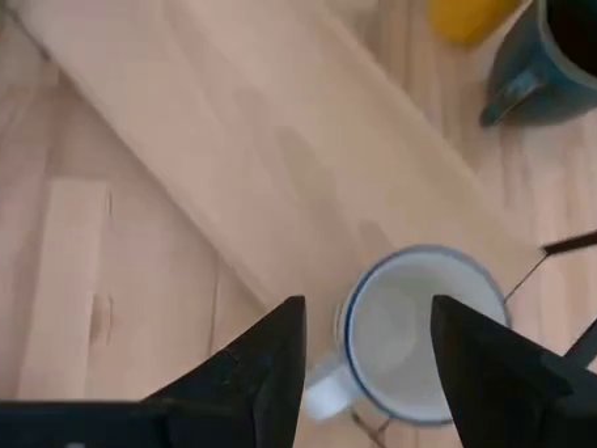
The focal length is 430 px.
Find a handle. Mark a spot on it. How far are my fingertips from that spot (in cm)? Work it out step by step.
Where the fingertips would meet: pixel (374, 310), depth ≈ 10.9 cm
Handle: pixel (331, 388), depth ≈ 20.9 cm
Forward = object depth - fingertip depth = 20.9 - 10.9 = 10.0 cm
Right of the fingertips ≈ -1.1 cm
Down from the fingertips ≈ 5.5 cm
Total distance = sqrt(forward^2 + right^2 + down^2) = sqrt(10.0^2 + (-1.1)^2 + 5.5^2) = 11.5 cm
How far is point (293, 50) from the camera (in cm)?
33.9
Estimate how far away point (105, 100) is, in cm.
30.9
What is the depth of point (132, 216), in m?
0.339
